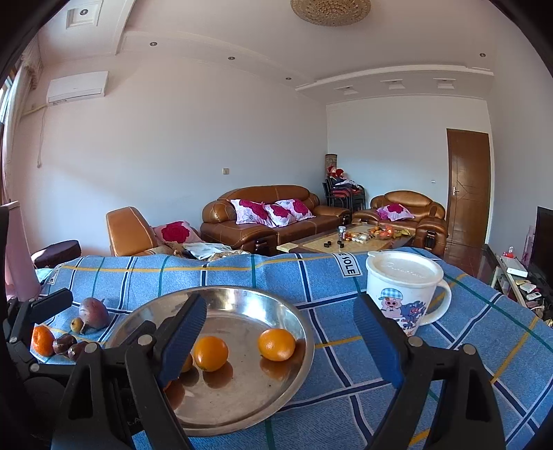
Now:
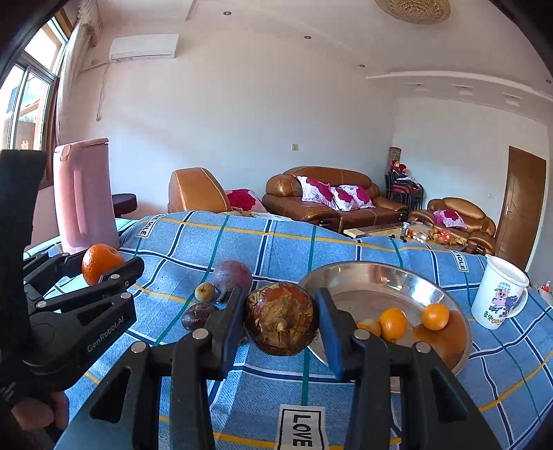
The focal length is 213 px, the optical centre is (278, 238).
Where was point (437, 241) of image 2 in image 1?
[379, 237]
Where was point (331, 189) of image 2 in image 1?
[265, 207]
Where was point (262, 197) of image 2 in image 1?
[199, 226]
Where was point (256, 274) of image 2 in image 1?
[119, 308]
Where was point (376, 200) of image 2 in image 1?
[316, 209]
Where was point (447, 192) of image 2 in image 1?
[389, 188]
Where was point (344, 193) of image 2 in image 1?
[280, 209]
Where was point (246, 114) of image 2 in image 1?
[175, 145]
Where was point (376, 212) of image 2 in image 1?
[315, 222]
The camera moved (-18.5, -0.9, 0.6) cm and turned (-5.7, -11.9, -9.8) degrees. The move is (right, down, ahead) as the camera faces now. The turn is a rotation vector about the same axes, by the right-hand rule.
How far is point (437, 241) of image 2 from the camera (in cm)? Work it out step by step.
Same point in image 1: (379, 237)
Lens distortion: too large to triangulate
Depth ≈ 149.3 cm
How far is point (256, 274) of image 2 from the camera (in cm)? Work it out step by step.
Same point in image 1: (119, 308)
Lens distortion: too large to triangulate
Depth ≈ 32.2 cm
